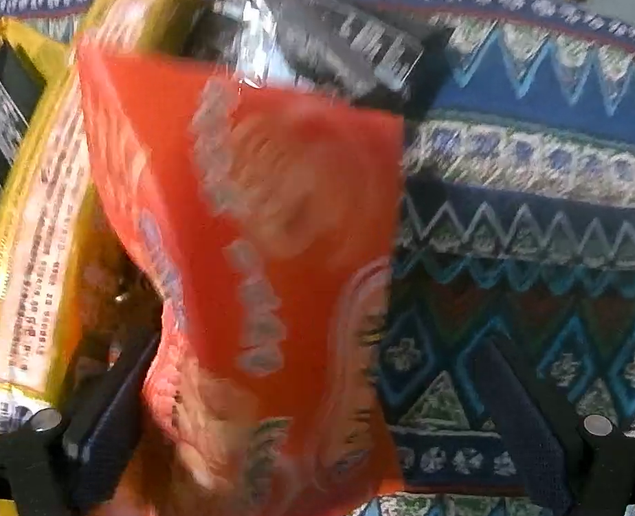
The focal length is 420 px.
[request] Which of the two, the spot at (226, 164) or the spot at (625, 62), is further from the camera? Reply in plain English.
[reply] In this photo, of the spot at (226, 164) and the spot at (625, 62), the more distant one is the spot at (625, 62).
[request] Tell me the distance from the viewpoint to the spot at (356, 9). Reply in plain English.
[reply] The spot at (356, 9) sits 14.1 cm from the camera.
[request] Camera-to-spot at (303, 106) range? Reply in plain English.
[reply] Measured from the camera, the spot at (303, 106) is 7.8 cm away.
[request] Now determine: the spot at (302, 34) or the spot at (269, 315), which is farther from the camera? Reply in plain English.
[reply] Looking at the spot at (302, 34) and the spot at (269, 315), the one further back is the spot at (302, 34).
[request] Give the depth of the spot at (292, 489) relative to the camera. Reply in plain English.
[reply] The depth of the spot at (292, 489) is 9.1 cm.
